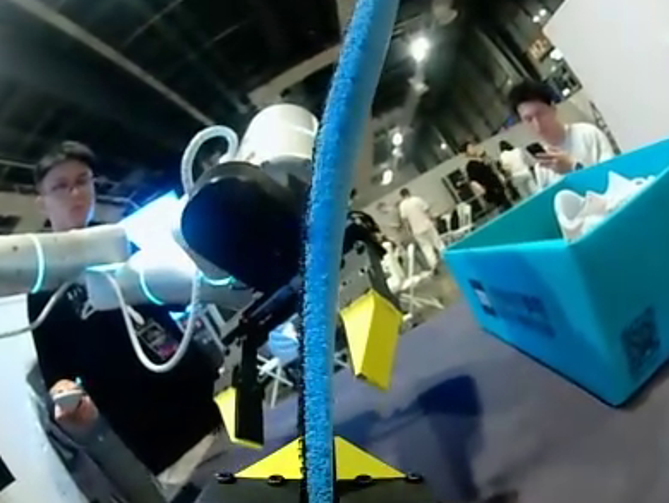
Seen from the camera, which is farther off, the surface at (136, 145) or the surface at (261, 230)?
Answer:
the surface at (136, 145)
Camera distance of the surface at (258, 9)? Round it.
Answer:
4.4 m
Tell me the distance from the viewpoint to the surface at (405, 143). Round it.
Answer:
7.3 m
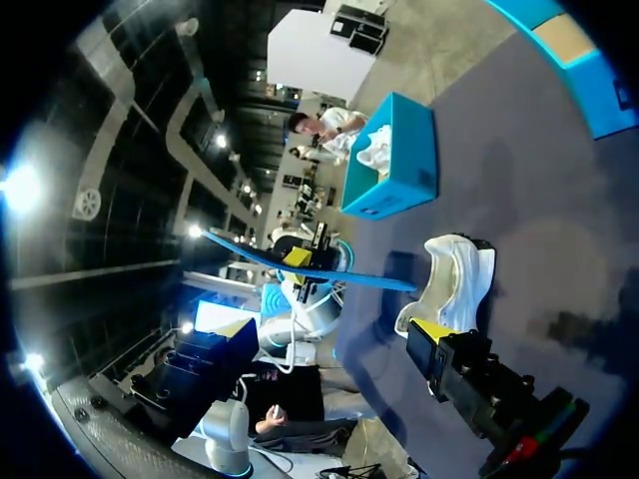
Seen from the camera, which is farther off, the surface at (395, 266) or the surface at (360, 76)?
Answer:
the surface at (360, 76)
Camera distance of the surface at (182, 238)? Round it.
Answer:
5.3 m
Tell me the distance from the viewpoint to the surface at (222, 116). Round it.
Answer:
5.3 m
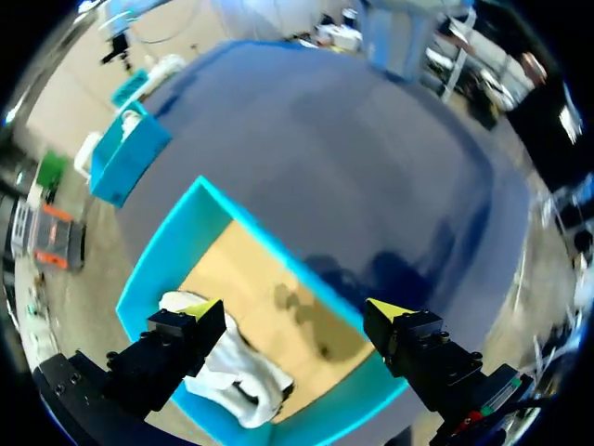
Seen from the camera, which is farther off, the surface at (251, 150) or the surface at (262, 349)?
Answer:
the surface at (251, 150)
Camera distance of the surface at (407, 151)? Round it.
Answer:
0.4 m
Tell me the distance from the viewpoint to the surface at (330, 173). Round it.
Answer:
0.4 m
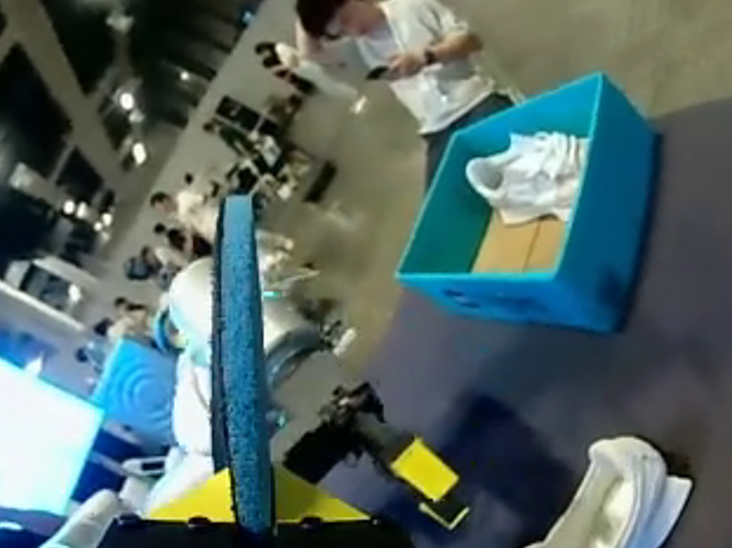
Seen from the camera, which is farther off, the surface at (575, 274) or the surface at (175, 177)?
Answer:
the surface at (175, 177)
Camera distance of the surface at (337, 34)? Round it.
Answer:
1.6 m
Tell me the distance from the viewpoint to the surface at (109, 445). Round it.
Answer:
4.0 m
